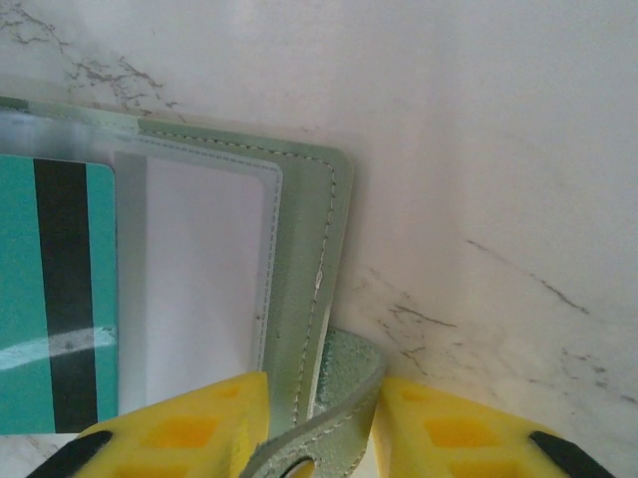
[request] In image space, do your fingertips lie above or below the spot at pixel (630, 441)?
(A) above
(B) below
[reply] (A)
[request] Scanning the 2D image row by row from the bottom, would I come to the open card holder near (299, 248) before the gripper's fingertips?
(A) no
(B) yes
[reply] (A)
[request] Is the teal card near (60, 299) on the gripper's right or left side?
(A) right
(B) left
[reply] (B)
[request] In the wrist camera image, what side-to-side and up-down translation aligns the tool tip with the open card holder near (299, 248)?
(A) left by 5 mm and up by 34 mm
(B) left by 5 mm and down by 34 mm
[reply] (A)
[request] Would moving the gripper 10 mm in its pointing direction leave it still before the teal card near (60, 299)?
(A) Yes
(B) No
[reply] (A)
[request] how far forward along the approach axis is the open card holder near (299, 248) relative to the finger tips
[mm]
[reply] 10 mm
